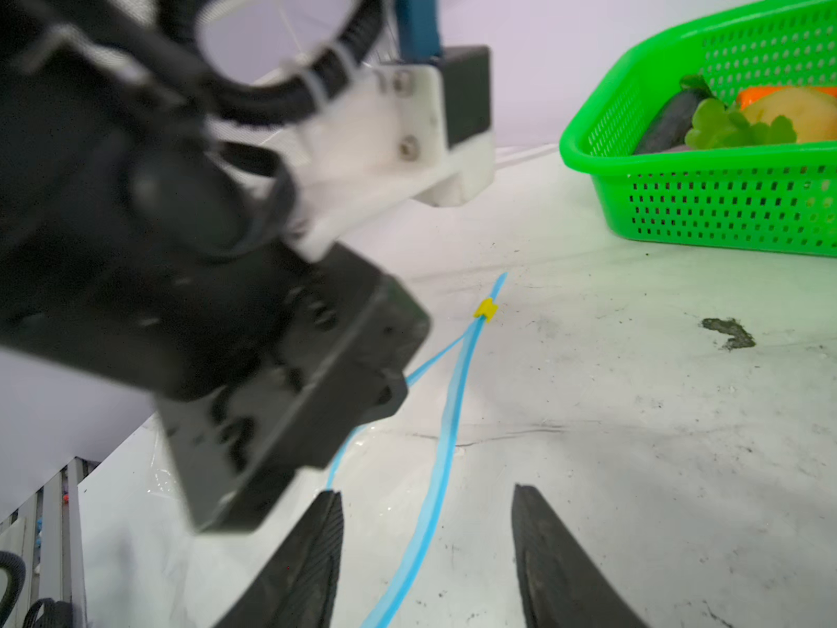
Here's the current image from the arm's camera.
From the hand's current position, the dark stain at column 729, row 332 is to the right.
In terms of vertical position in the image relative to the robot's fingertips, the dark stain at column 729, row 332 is further up.
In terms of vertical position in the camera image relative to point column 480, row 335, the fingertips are further down.
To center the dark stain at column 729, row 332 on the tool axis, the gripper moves 21 centimetres to the right and 4 centimetres down.
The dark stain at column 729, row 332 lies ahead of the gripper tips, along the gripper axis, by 15 centimetres.
